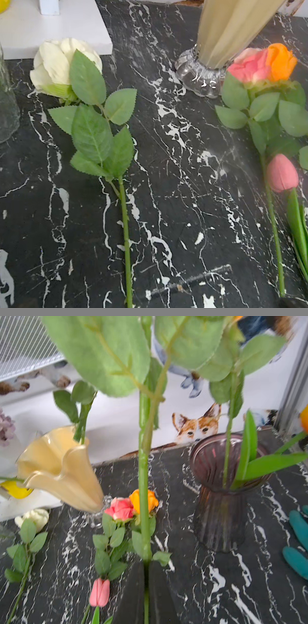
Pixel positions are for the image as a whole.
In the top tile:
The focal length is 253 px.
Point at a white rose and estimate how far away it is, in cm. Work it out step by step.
Location: (66, 65)
Opposite edges: (54, 96), (77, 40)
Span in the image = sqrt((77 - 54)^2 + (96 - 40)^2) = 61 px
Physical span ≈ 7.0 cm
Depth = focal length * physical span / span in the image = 253 * 7.0 / 61 = 29.0 cm
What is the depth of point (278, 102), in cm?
39.2
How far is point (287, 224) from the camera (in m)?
0.32
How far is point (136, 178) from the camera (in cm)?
29.4
